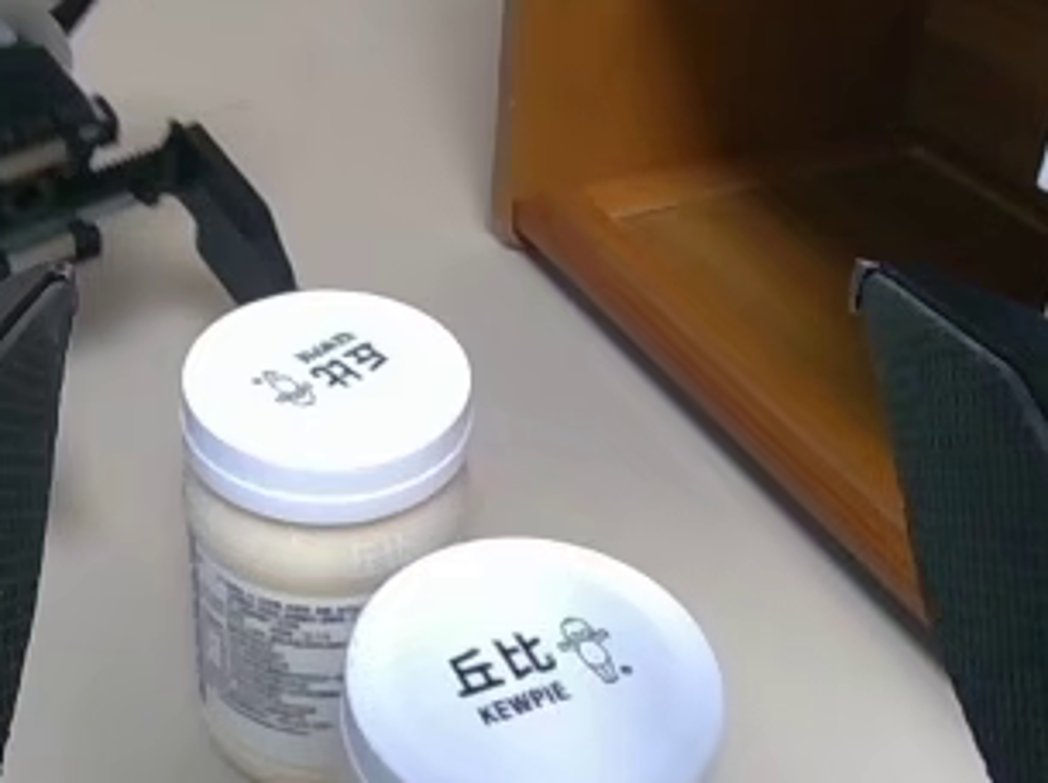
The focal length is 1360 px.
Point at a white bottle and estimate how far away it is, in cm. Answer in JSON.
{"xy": [530, 688], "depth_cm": 19.9}
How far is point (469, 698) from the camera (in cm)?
19.8
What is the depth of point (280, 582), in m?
0.254
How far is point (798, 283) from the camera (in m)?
0.408
